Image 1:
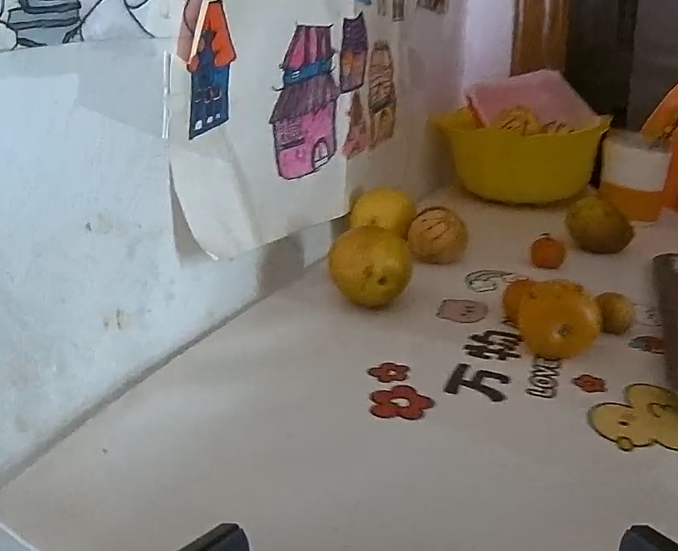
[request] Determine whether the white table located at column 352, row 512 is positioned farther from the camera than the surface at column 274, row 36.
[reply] no
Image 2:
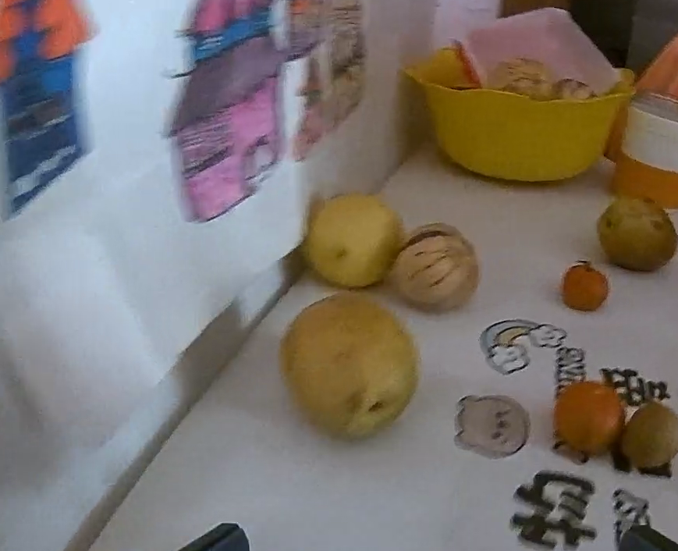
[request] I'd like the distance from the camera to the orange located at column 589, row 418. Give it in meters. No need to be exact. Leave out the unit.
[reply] 0.21
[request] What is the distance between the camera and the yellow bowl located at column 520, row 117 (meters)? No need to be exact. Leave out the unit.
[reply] 0.44
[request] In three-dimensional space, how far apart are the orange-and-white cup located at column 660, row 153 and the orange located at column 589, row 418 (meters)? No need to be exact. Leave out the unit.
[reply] 0.35
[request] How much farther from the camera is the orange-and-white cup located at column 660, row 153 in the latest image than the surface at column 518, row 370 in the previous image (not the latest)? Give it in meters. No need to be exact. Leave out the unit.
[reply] 0.16
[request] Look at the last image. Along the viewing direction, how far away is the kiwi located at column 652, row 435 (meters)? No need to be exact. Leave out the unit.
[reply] 0.21
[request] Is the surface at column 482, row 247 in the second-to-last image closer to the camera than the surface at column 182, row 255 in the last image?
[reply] no
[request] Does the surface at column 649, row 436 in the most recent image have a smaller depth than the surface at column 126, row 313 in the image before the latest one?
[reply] yes
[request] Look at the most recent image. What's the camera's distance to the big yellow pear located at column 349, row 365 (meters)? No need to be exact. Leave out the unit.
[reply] 0.21
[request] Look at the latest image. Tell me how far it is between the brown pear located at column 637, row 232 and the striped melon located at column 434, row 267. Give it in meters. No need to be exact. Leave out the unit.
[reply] 0.16
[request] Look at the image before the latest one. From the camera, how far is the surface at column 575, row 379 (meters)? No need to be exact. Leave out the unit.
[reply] 0.29
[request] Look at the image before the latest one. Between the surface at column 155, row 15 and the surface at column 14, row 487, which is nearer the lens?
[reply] surface at column 14, row 487
